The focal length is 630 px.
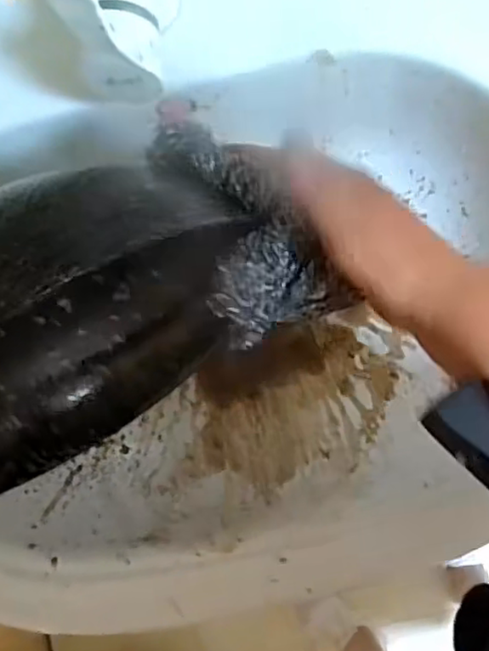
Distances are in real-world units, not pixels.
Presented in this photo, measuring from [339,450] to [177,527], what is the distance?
5.70 inches

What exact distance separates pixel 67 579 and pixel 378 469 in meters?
0.244

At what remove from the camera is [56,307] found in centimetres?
52.9

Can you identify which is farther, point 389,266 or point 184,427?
point 184,427

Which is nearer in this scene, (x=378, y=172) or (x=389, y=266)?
(x=389, y=266)

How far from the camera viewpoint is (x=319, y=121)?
0.530 meters

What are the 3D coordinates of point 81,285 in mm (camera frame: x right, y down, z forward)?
(-126, -26, 532)

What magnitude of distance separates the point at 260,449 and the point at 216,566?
121mm

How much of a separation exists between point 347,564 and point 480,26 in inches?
15.76

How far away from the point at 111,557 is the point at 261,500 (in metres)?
0.119

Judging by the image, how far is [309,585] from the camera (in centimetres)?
43.3

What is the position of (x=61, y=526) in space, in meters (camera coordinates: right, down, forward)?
(-0.140, 0.160, 0.497)

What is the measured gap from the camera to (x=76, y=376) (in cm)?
56.4

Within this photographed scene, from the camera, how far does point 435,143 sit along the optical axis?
1.719ft

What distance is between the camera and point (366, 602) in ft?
3.843

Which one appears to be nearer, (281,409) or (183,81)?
(183,81)

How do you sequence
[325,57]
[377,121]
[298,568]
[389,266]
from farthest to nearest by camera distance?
[377,121]
[325,57]
[298,568]
[389,266]

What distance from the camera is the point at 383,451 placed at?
19.42 inches

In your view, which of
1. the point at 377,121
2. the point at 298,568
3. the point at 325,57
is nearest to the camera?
the point at 298,568

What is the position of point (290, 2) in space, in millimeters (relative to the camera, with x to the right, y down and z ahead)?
(38, -230, 498)

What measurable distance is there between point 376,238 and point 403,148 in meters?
0.246

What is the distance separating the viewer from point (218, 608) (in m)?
0.441

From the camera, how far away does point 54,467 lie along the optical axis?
545mm
